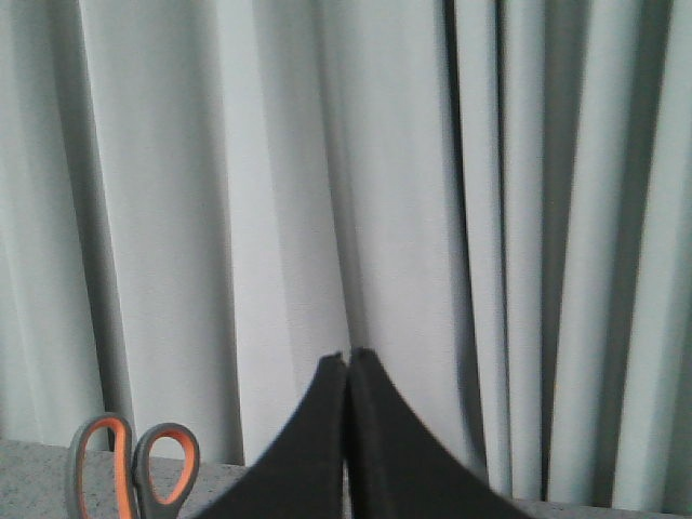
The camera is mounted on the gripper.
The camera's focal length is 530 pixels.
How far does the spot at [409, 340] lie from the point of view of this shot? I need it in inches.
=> 20.3
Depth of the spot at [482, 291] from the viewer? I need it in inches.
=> 18.5
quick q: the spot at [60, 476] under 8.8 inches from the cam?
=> Nope.
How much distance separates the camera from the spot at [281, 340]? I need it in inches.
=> 19.6
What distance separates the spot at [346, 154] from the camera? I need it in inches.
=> 19.6
